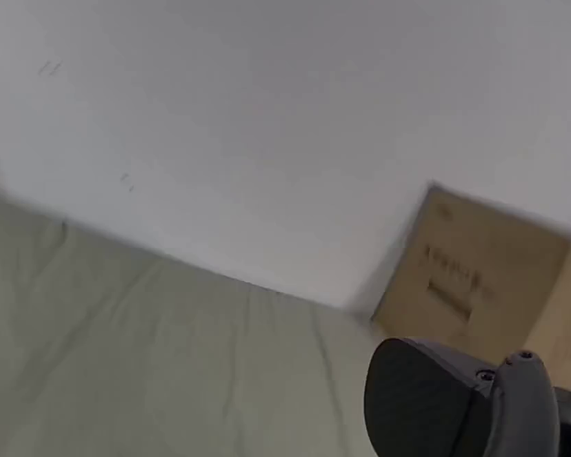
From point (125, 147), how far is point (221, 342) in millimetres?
597

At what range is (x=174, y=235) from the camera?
1.120m

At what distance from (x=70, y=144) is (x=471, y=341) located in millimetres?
1207

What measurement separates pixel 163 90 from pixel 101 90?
0.580 feet

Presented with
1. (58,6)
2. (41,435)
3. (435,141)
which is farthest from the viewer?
(435,141)

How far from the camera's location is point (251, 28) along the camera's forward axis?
1.007m

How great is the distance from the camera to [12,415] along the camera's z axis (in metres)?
0.368

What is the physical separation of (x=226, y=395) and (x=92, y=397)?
231 millimetres

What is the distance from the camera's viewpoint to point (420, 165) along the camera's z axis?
4.188 feet

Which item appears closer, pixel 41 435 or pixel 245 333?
pixel 41 435

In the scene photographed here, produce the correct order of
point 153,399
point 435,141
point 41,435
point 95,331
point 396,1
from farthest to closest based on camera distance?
1. point 435,141
2. point 396,1
3. point 95,331
4. point 153,399
5. point 41,435

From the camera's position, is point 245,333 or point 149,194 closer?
point 245,333

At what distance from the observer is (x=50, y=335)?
54.4 centimetres

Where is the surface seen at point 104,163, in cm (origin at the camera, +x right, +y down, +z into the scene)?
(-50.2, -17.8, 100.4)

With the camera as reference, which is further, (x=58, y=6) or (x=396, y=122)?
(x=396, y=122)

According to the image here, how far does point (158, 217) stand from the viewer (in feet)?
3.581

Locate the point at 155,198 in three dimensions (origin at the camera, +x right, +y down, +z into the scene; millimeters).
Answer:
(-367, -83, 1074)

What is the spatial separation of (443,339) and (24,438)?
1.008 meters

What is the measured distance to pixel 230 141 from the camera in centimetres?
108.6

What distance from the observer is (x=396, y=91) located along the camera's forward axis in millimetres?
1180

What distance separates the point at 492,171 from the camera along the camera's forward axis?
1369 millimetres

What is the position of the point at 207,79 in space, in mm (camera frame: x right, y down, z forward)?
(-202, -412, 1016)

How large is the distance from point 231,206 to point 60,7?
2.522ft
